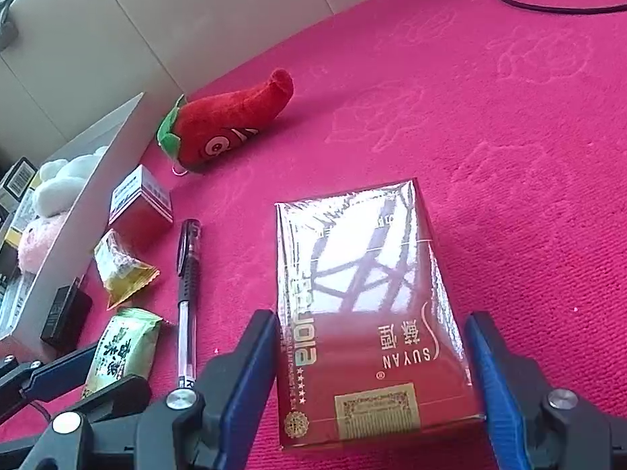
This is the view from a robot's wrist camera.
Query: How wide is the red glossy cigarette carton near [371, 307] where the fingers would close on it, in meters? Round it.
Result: about 0.05 meters
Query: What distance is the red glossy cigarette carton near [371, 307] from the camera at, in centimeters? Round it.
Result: about 11 centimeters
